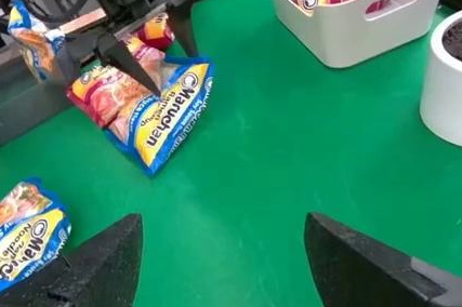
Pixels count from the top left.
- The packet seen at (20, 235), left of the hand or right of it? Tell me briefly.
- Measured against the claw, the packet seen at (20, 235) lies left.
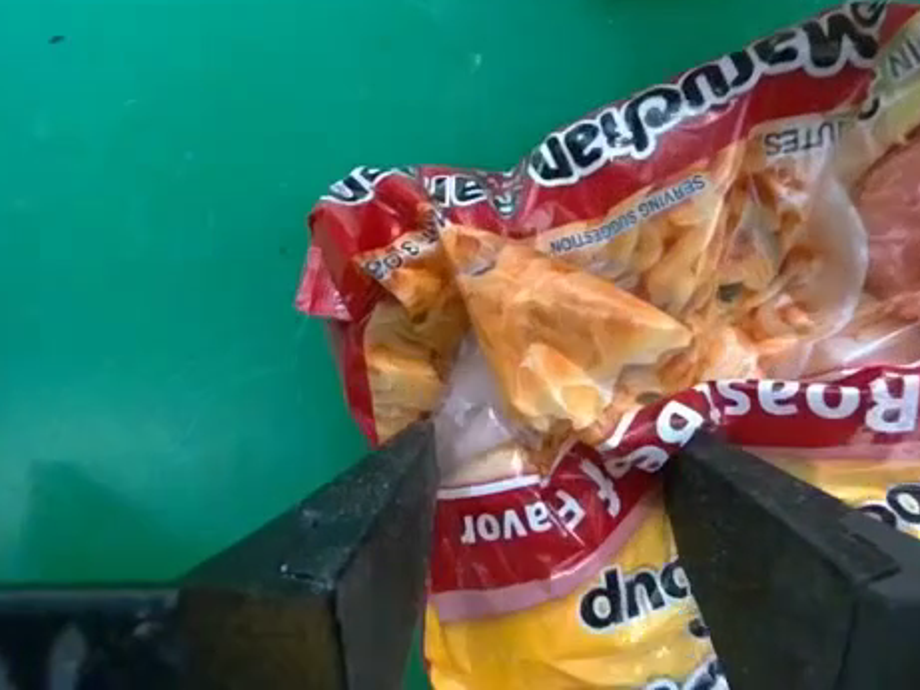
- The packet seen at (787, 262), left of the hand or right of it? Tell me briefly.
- Measured against the claw, the packet seen at (787, 262) lies right.
